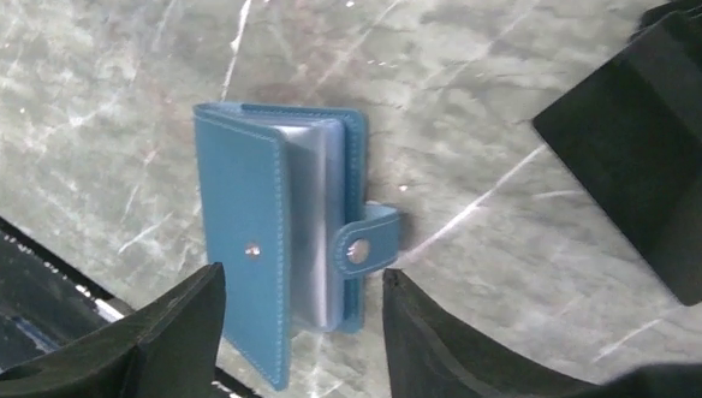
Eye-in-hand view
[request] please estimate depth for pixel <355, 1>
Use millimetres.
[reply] 203 mm
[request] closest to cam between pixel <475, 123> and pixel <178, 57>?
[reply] pixel <475, 123>
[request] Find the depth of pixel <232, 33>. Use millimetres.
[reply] 225 mm
